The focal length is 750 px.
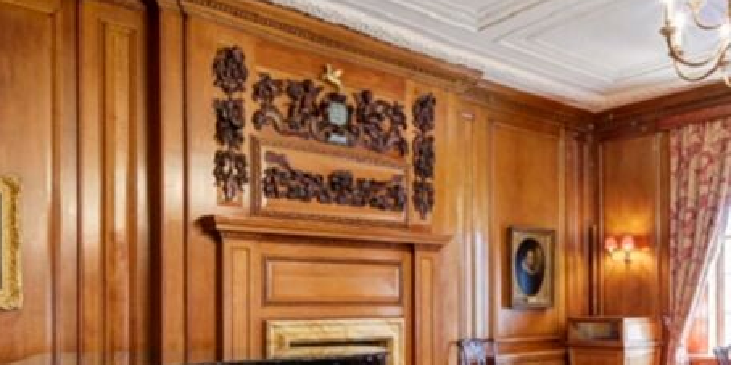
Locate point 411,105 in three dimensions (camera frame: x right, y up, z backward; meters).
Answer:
(0.42, 0.68, -6.71)

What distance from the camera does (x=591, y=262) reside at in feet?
27.2

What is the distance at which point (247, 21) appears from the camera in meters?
5.77

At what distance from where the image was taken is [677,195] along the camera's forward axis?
7.60m

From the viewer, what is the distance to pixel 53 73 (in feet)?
16.8

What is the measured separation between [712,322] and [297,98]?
4.80 m

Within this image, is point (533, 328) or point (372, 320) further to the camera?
point (533, 328)

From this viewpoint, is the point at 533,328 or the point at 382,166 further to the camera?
the point at 533,328

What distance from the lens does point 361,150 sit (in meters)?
6.31

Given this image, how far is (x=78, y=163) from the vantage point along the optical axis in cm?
512

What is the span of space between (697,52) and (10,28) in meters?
5.52

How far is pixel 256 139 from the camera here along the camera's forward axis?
5.73 metres

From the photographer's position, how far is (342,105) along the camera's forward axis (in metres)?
6.22

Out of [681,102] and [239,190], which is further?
[681,102]

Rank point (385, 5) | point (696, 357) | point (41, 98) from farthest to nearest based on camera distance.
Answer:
1. point (696, 357)
2. point (385, 5)
3. point (41, 98)

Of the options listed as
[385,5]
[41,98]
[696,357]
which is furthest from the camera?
[696,357]

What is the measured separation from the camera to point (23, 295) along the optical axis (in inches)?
191

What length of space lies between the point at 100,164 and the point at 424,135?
108 inches

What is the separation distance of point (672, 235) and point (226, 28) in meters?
4.91

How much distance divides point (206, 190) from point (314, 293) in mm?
1140

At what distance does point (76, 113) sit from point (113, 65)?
16.4 inches

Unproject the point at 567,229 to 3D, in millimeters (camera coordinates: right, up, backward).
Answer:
(2245, -515, -8143)

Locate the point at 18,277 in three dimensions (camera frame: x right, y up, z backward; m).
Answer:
(-2.06, -0.58, -4.82)
